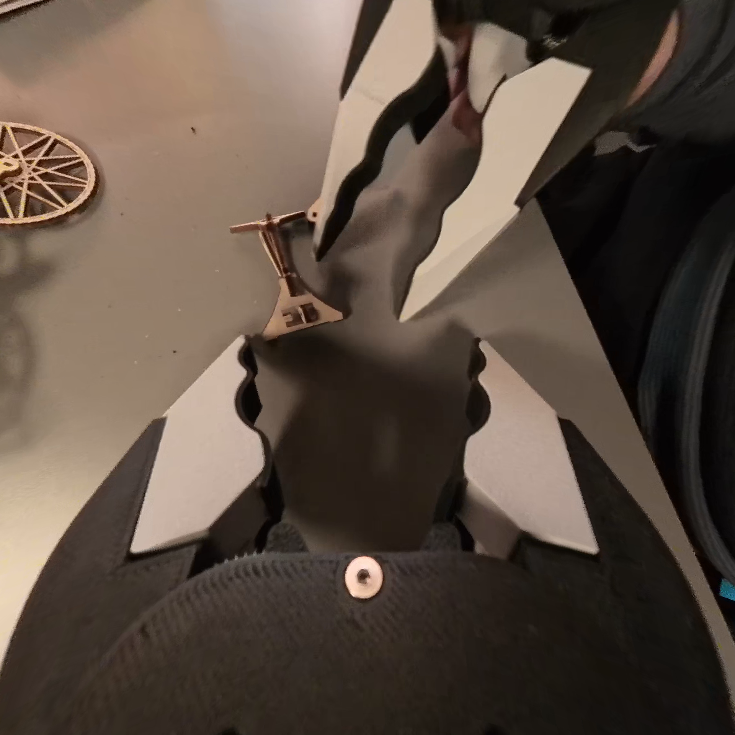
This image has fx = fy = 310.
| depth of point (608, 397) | 15.5 centimeters |
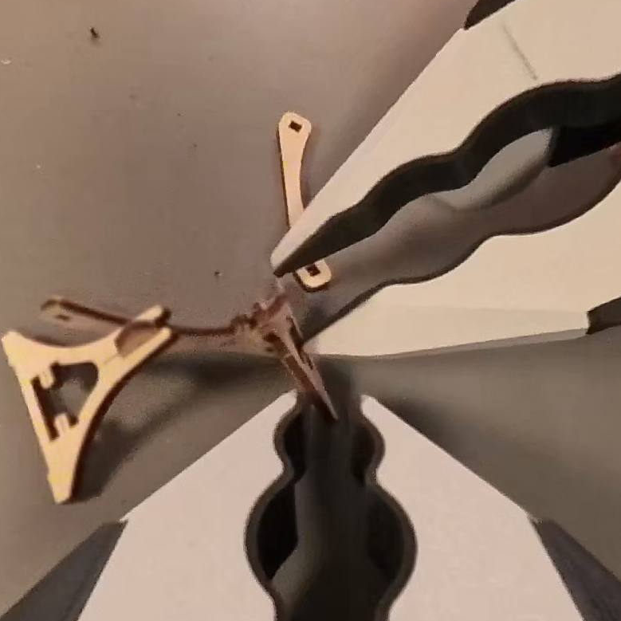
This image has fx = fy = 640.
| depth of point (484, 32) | 15.0 centimeters |
